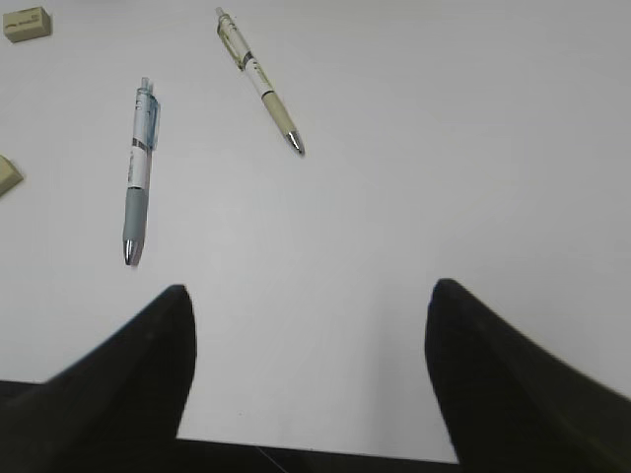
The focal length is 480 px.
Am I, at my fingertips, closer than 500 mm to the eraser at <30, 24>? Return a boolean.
True
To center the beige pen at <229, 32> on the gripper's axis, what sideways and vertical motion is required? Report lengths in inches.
2.3 in left and 1.9 in up
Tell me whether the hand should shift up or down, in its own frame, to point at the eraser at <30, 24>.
Up
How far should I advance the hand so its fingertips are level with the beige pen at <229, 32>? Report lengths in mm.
311 mm
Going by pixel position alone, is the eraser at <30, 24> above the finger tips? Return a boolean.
True
